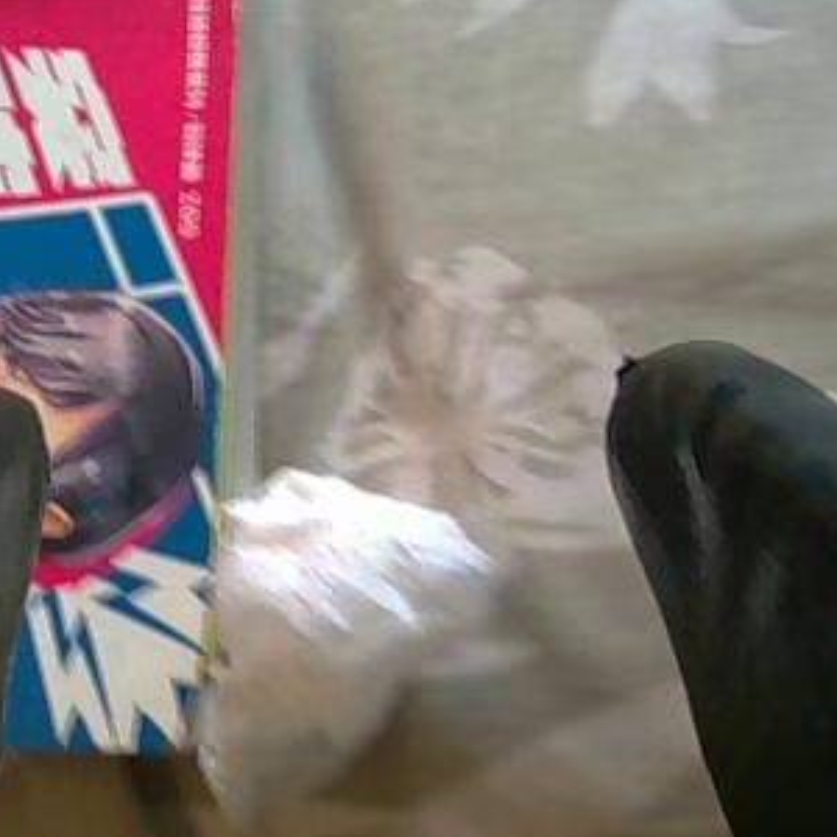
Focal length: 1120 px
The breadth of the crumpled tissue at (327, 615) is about 5 centimetres.
